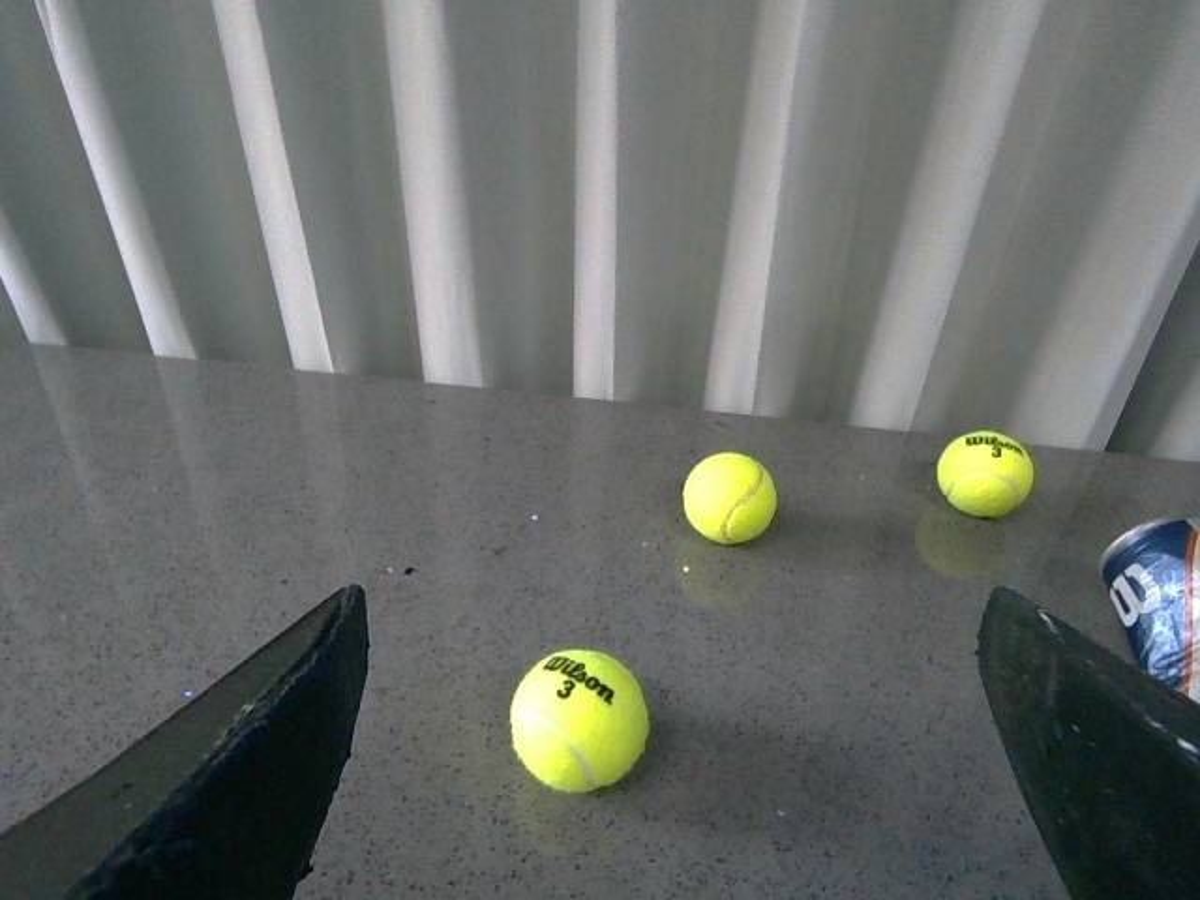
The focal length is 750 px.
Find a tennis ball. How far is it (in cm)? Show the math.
Pixel: (582, 720)
Endpoints: (530, 671), (628, 769)
Apparent size = sqrt((628 - 530)**2 + (769 - 671)**2) = 139 px
True size ~ 6.5 cm
Distance = focal length * true size / apparent size = 750 * 6.5 / 139 = 35.1 cm
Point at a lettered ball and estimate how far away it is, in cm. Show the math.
Pixel: (985, 469)
Endpoints: (986, 432), (986, 516)
Apparent size = 516 - 432 = 84 px
True size ~ 6.7 cm
Distance = focal length * true size / apparent size = 750 * 6.7 / 84 = 59.8 cm
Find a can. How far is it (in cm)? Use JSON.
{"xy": [1148, 567], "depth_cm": 40.9}
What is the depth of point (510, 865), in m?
0.339
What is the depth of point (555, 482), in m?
0.615
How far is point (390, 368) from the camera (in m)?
0.786
